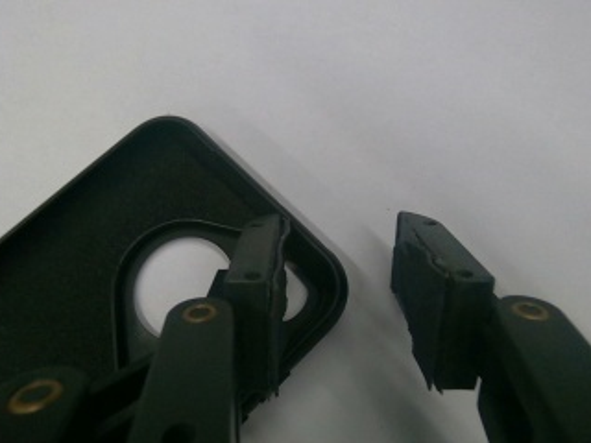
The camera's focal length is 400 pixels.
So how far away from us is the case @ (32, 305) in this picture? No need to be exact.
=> In camera coordinates, the case @ (32, 305) has a depth of 113mm.
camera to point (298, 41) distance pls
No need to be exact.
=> The z-distance from the camera to point (298, 41) is 139mm.
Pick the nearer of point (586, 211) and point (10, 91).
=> Of point (586, 211) and point (10, 91), the camera is closer to point (586, 211).
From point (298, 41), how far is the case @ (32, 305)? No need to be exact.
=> The straight-line distance between point (298, 41) and the case @ (32, 305) is 117mm.
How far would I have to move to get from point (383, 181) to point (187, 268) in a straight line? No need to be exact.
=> Point (383, 181) and point (187, 268) sit about 63mm from each other.
